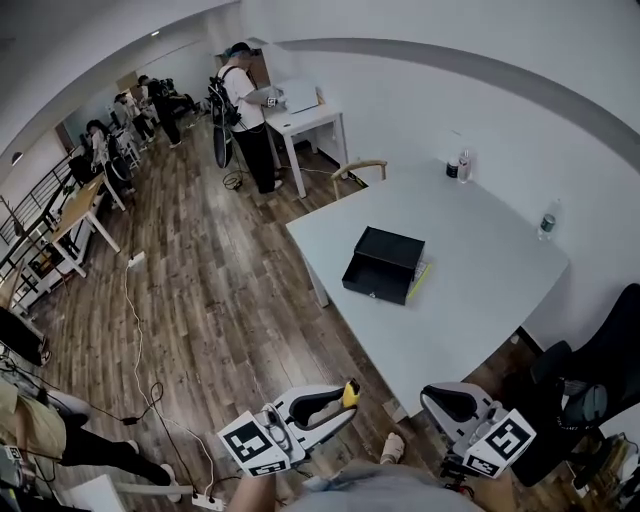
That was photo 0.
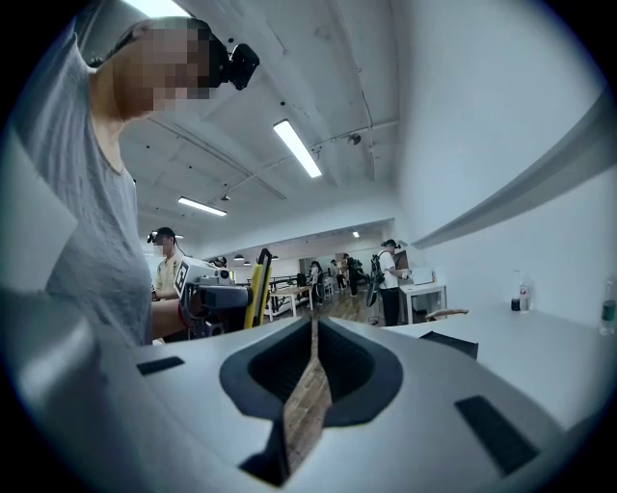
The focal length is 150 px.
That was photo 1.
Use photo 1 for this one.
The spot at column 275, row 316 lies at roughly 12.1 feet from the camera.
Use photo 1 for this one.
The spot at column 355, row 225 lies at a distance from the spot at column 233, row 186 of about 8.8 feet.
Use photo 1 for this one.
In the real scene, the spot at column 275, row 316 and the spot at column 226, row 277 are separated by 13.1 feet, point to point.
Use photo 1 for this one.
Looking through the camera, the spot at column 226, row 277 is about 0.8 feet away.
